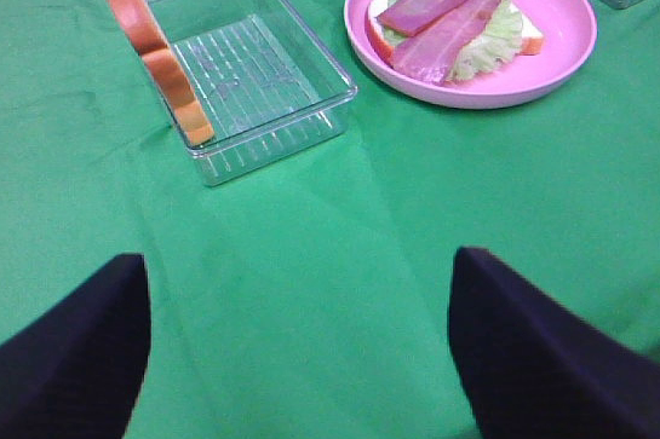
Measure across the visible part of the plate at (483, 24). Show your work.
Physical span ≈ 20.7 cm
Endpoints: (345, 24), (596, 24)
Span in pixels = 596 - 345 = 251 px
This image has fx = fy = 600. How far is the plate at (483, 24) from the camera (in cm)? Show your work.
Distance = focal length × physical span / span in pixels = 600 × 20.7 / 251 = 49.5 cm
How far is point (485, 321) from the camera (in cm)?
10.2
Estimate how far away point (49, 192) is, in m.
0.448
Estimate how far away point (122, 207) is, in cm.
43.6
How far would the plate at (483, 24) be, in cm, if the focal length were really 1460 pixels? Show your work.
Distance = focal length × physical span / span in pixels = 1460 × 20.7 / 251 = 120.4 cm
